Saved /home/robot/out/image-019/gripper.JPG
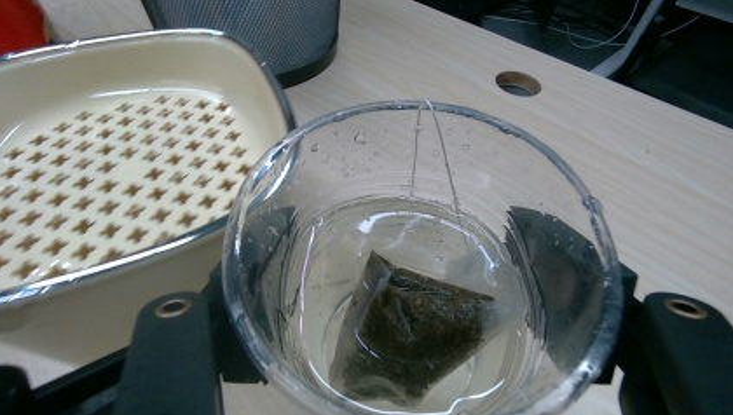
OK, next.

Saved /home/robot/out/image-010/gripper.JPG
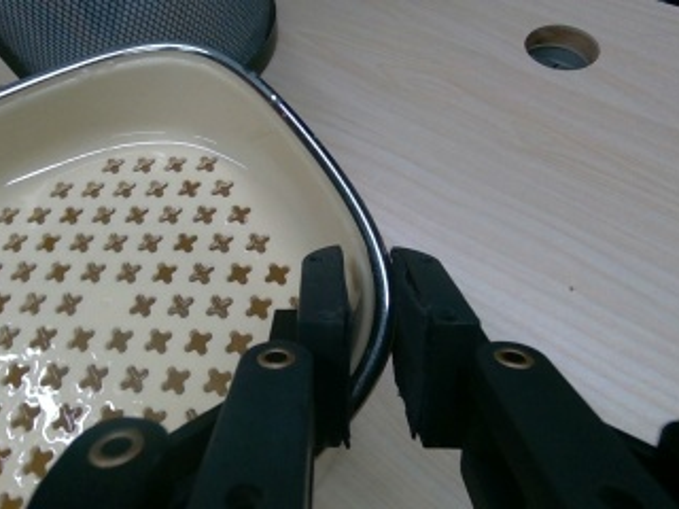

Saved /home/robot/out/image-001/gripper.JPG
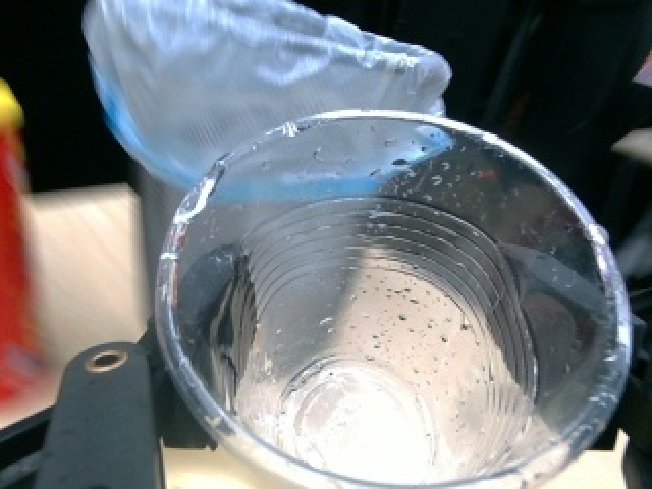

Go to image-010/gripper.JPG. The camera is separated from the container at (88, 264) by 15.7 centimetres.
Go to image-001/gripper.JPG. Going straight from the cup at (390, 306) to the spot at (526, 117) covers 204.6 centimetres.
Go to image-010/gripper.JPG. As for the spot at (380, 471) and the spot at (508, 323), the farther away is the spot at (508, 323).
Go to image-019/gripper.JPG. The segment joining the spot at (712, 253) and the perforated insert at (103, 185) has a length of 39.0 centimetres.
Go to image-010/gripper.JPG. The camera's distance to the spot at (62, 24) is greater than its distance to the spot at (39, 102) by 7.9 centimetres.
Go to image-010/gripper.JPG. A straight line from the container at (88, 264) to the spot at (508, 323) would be 18.9 centimetres long.
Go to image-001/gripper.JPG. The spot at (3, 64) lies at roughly 88.2 centimetres from the camera.
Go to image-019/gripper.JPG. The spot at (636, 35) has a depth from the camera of 164.9 centimetres.
